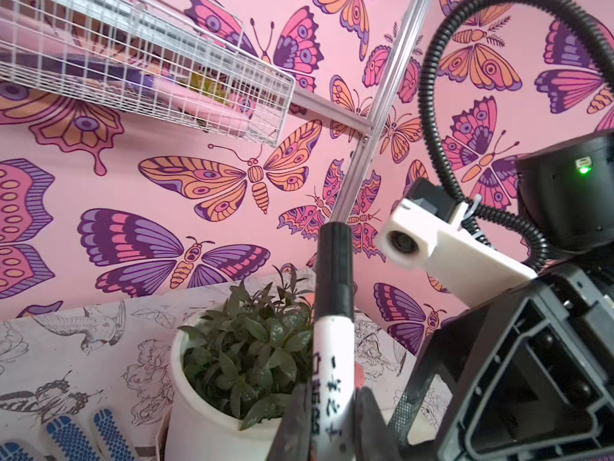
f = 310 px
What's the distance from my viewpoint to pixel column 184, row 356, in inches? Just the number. 12.1
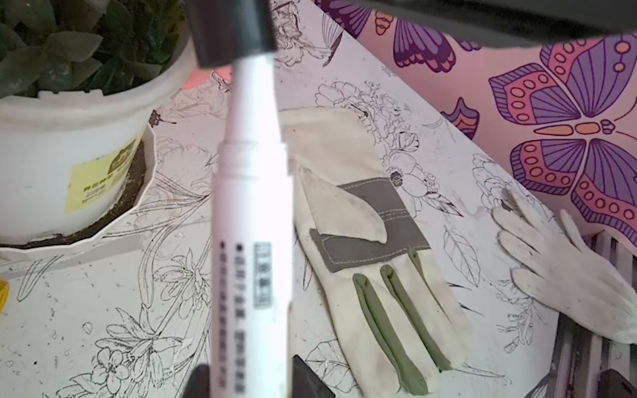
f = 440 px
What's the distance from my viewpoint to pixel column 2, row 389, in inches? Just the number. 8.8
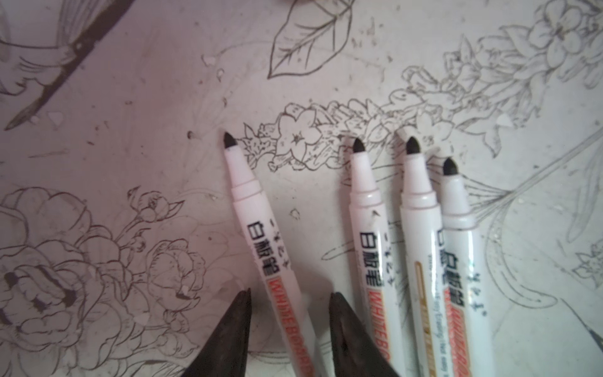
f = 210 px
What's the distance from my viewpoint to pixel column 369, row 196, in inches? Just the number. 3.2
